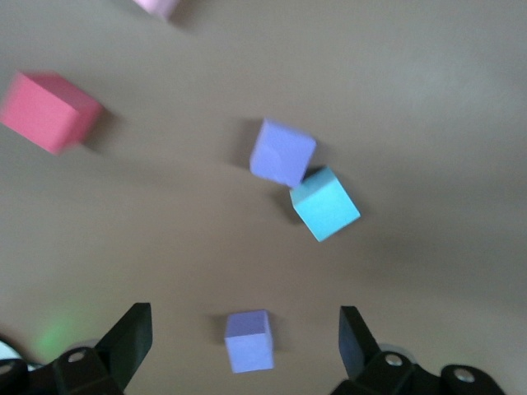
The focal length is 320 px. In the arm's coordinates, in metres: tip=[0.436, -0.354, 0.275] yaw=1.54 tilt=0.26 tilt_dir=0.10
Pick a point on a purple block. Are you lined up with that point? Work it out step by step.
Purple block: at (282, 152)
Where the gripper would land: (249, 176)
Offset right in the image ≈ 0.039 m
Offset up in the image ≈ 0.043 m
Image right, in the arm's axes = (cos(yaw), sin(yaw)) = (cos(1.54), sin(1.54)) = (0.031, 1.000)
Image up, in the arm's axes = (-sin(yaw), cos(yaw)) = (-1.000, 0.031)
Move = offset right × image right + offset up × image up = 0.039 × (0.031, 1.000) + 0.043 × (-1.000, 0.031) = (-0.042, 0.040) m
Target = tip + move = (0.436, -0.354) + (-0.042, 0.040) = (0.394, -0.314) m
Length of the move = √((-0.042)² + 0.040²) = 0.058 m
Lined up (within 0.02 m)? 0.058 ≥ 0.02, so no
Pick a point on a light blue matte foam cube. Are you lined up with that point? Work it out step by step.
Light blue matte foam cube: at (321, 201)
Where the gripper would land: (249, 176)
Offset right in the image ≈ 0.086 m
Offset up in the image ≈ -0.017 m
Image right, in the arm's axes = (cos(yaw), sin(yaw)) = (cos(1.54), sin(1.54)) = (0.031, 1.000)
Image up, in the arm's axes = (-sin(yaw), cos(yaw)) = (-1.000, 0.031)
Move = offset right × image right + offset up × image up = 0.086 × (0.031, 1.000) + (-0.017) × (-1.000, 0.031) = (0.020, 0.085) m
Target = tip + move = (0.436, -0.354) + (0.020, 0.085) = (0.456, -0.269) m
Length of the move = √(0.020² + 0.085²) = 0.087 m
Lined up (within 0.02 m)? 0.087 ≥ 0.02, so no
